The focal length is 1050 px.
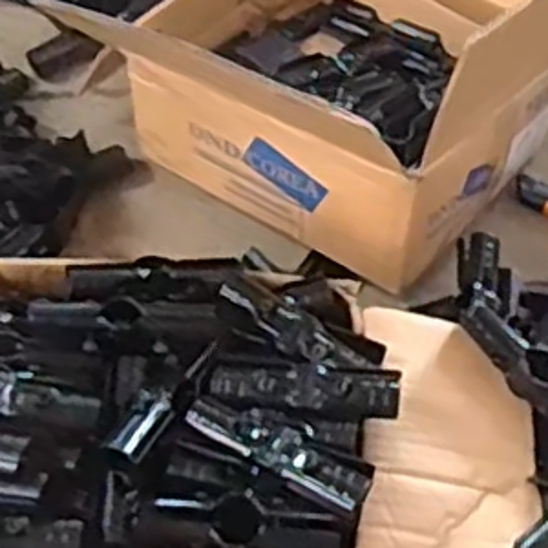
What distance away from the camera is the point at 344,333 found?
31.31 inches

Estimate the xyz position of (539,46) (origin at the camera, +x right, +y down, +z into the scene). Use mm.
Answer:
(230, -196, 881)

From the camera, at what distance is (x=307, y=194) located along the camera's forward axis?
0.904 meters

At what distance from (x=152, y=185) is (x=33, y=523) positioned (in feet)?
1.451

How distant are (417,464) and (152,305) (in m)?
0.219

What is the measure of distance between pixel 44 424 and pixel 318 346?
0.196 m

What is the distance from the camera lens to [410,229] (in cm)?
87.3

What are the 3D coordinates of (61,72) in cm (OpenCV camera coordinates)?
(-22.4, -21.4, 111.4)

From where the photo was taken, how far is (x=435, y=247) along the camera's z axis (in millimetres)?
914

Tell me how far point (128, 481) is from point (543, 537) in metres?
0.278

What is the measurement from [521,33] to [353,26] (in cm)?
35.7

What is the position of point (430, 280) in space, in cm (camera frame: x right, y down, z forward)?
(14.3, 0.5, 95.1)

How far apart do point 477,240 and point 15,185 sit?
0.423 m

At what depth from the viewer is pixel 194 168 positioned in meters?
0.965

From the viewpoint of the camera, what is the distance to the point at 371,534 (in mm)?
711

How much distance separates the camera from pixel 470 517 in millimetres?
739

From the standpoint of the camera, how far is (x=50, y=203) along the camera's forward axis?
0.982m

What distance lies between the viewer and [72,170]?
1.010 meters
